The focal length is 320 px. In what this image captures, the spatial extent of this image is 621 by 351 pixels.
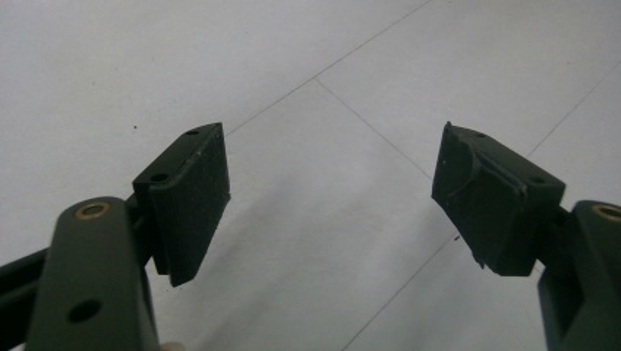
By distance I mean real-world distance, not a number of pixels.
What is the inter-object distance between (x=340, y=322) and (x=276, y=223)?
41 millimetres

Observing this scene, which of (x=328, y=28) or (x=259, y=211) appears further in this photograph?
(x=328, y=28)

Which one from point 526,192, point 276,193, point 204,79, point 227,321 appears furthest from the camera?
point 204,79

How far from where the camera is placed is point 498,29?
16.5 centimetres

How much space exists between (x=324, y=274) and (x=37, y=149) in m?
0.13

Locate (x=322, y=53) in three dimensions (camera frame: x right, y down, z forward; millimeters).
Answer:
(7, -62, 160)

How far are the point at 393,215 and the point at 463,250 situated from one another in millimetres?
28

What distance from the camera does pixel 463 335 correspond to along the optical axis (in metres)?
0.10

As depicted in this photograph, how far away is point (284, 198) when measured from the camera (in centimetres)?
12.5

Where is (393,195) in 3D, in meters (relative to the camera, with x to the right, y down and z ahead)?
(0.033, 0.008, 0.125)

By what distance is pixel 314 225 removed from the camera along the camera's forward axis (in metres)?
0.12

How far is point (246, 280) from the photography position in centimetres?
11.1

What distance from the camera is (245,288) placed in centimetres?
10.9

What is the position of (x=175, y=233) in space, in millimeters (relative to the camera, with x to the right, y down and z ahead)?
(-31, 13, 73)

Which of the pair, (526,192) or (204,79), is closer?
(526,192)

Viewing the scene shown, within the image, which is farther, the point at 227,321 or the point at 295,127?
the point at 295,127

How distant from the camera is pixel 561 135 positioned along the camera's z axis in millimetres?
136

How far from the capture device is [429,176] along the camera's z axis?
0.13 metres

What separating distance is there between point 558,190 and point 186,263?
84 mm

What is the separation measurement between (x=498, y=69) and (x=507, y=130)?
36mm

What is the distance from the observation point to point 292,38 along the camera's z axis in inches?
6.53

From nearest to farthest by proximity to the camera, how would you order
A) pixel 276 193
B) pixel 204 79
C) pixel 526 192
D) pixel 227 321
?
pixel 526 192, pixel 227 321, pixel 276 193, pixel 204 79

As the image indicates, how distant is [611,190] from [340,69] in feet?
0.40
